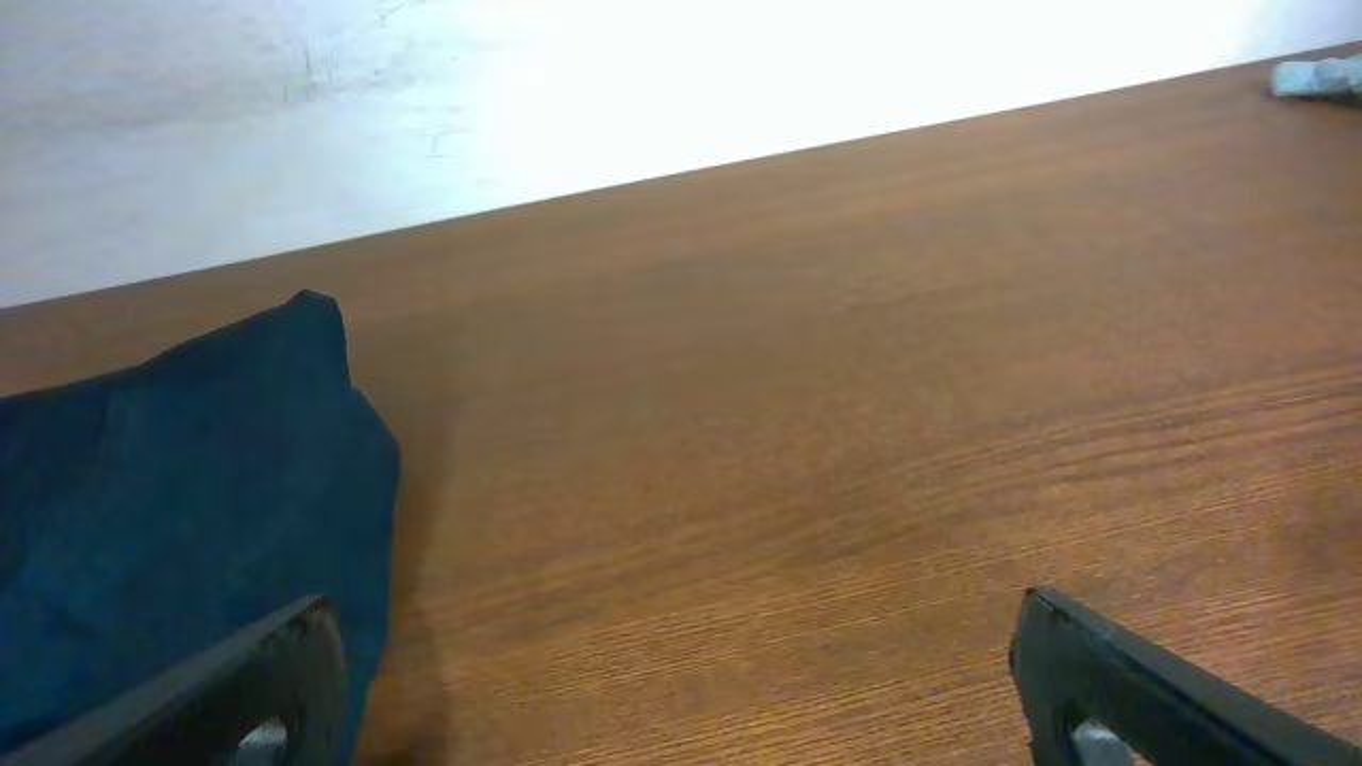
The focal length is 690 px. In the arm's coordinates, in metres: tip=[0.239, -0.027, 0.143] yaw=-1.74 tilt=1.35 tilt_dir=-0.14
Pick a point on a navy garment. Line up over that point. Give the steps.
Navy garment: pixel (201, 467)
Spot straight below the gripper: below the picture
Offset right in the picture ≈ -0.219 m
Offset up in the picture ≈ 0.153 m
Picture right, in the arm's axes = (cos(yaw), sin(yaw)) = (cos(-1.74), sin(-1.74)) = (-0.168, -0.986)
Picture up, in the arm's axes = (-sin(yaw), cos(yaw)) = (0.986, -0.168)
Move = offset right × picture right + offset up × picture up = -0.219 × (-0.168, -0.986) + 0.153 × (0.986, -0.168) = (0.188, 0.190) m
Goal = tip + move = (0.239, -0.027) + (0.188, 0.190) = (0.427, 0.163) m
Distance to move = √(0.188² + 0.190²) = 0.267 m
Lined up before moving (within 0.02 m)? 0.267 ≥ 0.02, so no
